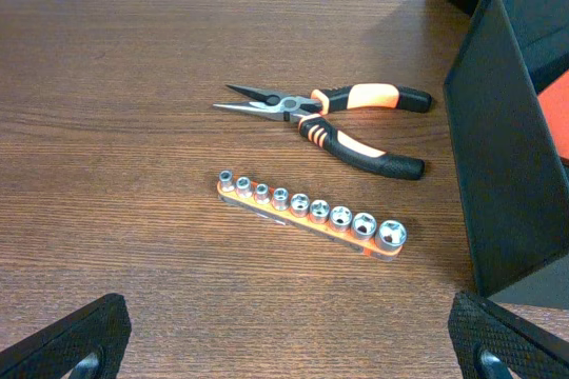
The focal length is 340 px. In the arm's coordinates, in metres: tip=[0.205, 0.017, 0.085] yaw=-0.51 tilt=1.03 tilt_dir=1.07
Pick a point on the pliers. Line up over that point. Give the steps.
Pliers: at (277, 105)
Going straight down, the gripper lands at: (292, 358)
Gap right in the image ~ -0.012 m
Gap up in the image ~ 0.173 m
Image right, in the arm's axes = (cos(yaw), sin(yaw)) = (cos(-0.51), sin(-0.51)) = (0.873, -0.488)
Image up, in the arm's axes = (-sin(yaw), cos(yaw)) = (0.488, 0.873)
Move = gap right * image right + gap up * image up = -0.012 * (0.873, -0.488) + 0.173 * (0.488, 0.873) = (0.074, 0.157) m
New position = tip + move = (0.205, 0.017) + (0.074, 0.157) = (0.279, 0.174) m
Length of the move = sqrt(0.074**2 + 0.157**2) = 0.174 m
Lined up before the move (within 0.02 m)? 0.174 >= 0.02, so no
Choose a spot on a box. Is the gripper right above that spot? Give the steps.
Box: at (547, 208)
Going straight down, the gripper lands at: (292, 358)
Gap right in the image ~ 0.107 m
Gap up in the image ~ 0.047 m
Image right, in the arm's axes = (cos(yaw), sin(yaw)) = (cos(-0.51), sin(-0.51)) = (0.873, -0.488)
Image up, in the arm's axes = (-sin(yaw), cos(yaw)) = (0.488, 0.873)
Move = gap right * image right + gap up * image up = 0.107 * (0.873, -0.488) + 0.047 * (0.488, 0.873) = (0.116, -0.011) m
New position = tip + move = (0.205, 0.017) + (0.116, -0.011) = (0.321, 0.006) m
Length of the move = sqrt(0.116**2 + (-0.011)**2) = 0.117 m
Lined up (within 0.02 m)? 0.117 >= 0.02, so no
